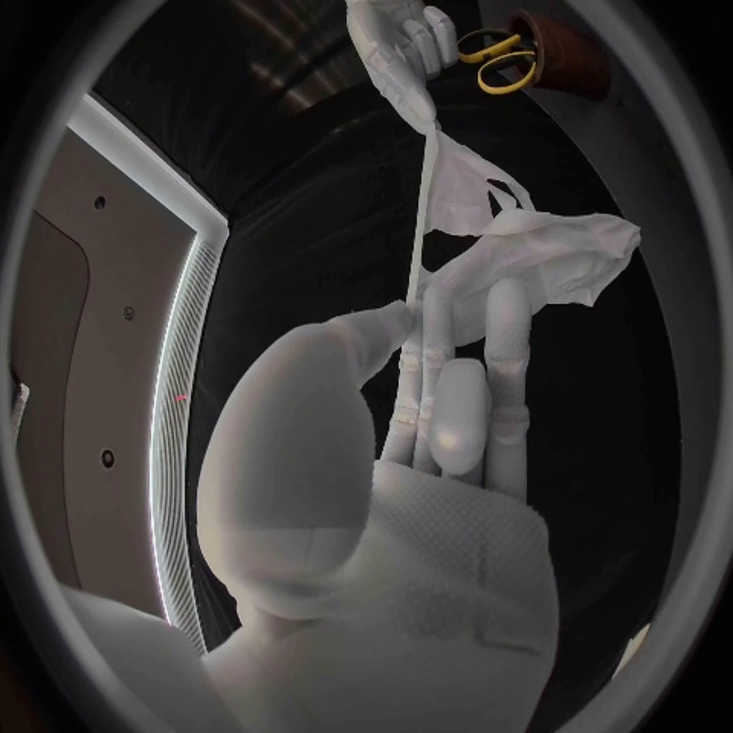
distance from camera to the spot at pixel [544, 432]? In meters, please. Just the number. 0.350
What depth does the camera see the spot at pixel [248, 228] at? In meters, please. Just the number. 1.073
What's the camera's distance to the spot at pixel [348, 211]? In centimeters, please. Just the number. 68.5
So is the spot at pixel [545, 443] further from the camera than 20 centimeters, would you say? Yep.
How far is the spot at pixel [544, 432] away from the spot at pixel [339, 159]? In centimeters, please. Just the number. 110.0
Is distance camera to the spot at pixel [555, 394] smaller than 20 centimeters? Nope.
